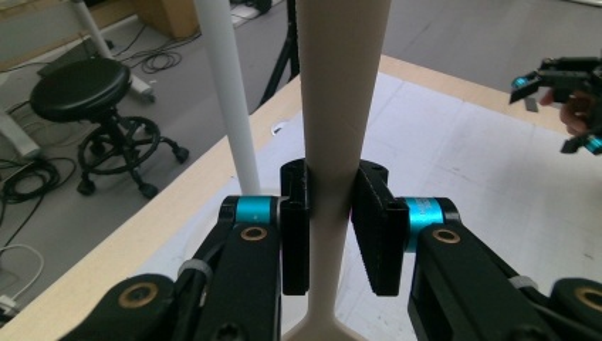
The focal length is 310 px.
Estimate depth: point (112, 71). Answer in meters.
about 1.067 m
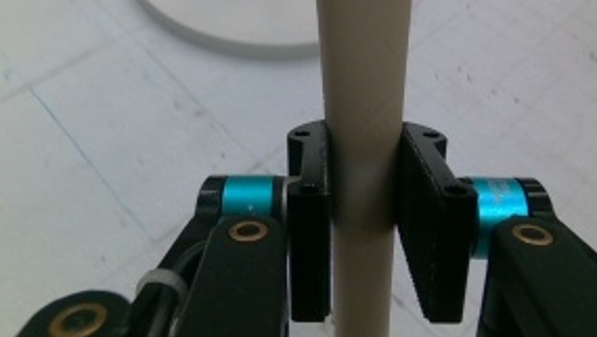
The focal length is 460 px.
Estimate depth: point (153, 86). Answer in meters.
about 0.264 m
